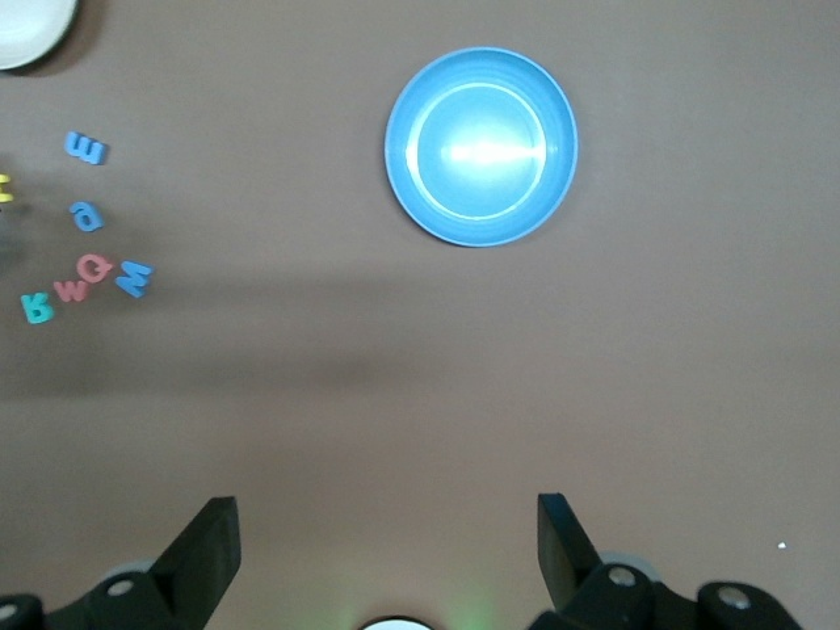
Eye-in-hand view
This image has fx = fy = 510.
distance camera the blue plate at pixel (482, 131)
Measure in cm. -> 53.6 cm
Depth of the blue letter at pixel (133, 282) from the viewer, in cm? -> 57.1 cm
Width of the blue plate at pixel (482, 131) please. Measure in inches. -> 7.8 in
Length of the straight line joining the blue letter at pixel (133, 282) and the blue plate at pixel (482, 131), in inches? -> 16.6 in
